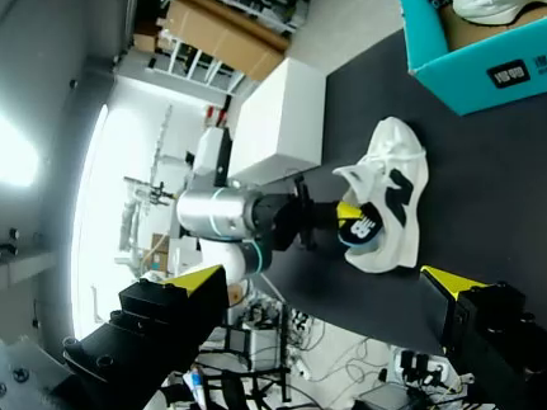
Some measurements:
From the camera's viewpoint, the farther of point (x=207, y=298) and point (x=395, y=328) is point (x=395, y=328).
From the camera's viewpoint, the farther of point (x=130, y=19) and point (x=357, y=47) is point (x=130, y=19).
From the camera's viewpoint, the farther of point (x=377, y=258) and point (x=287, y=314) is point (x=287, y=314).
Relative to the camera, point (x=216, y=137) sits at a depth of 1.89 m.
